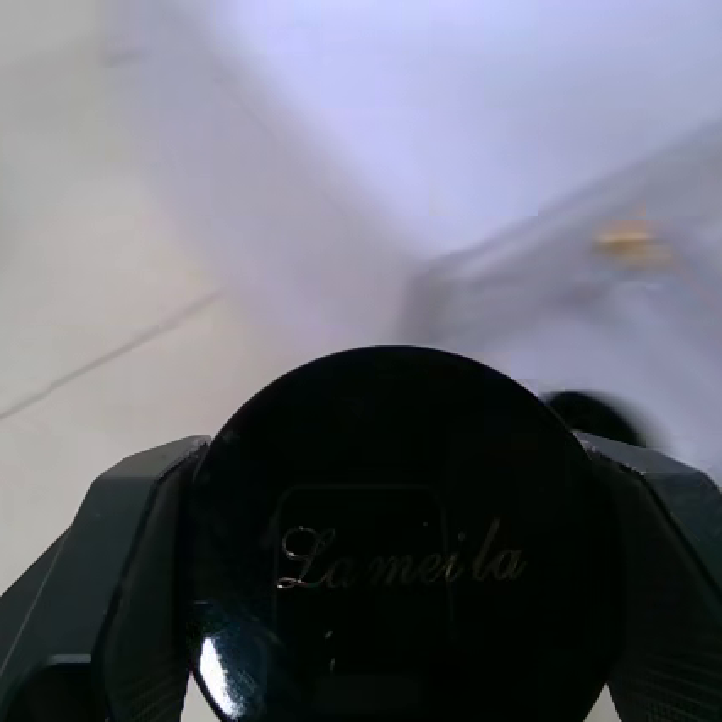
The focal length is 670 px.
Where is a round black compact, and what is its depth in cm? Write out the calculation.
Pixel: (401, 562)
Opposite edges: (180, 579), (621, 579)
Size in the image = 621 - 180 = 441 px
Actual size: about 5.0 cm
Depth = focal length * actual size / size in the image = 670 * 5.0 / 441 = 7.6 cm
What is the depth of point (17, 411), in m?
0.271
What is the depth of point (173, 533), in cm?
7.6
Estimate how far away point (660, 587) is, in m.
0.067
